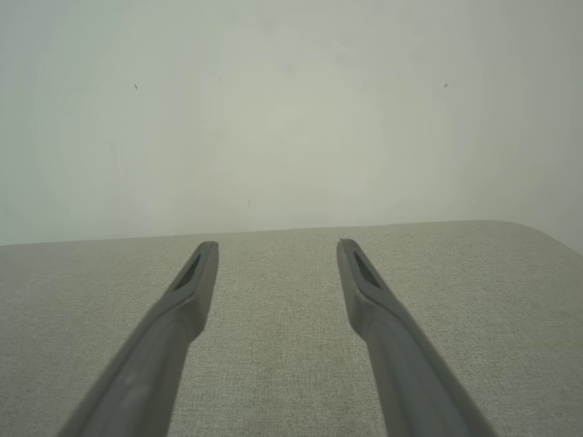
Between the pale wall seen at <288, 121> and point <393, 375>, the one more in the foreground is point <393, 375>.
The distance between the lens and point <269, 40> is 54.5cm.
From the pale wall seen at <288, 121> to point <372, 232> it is 27.8cm.
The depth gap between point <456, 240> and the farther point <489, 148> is 16.8cm.
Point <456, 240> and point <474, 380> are 24.1cm apart.
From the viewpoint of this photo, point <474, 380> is 20.8cm away.
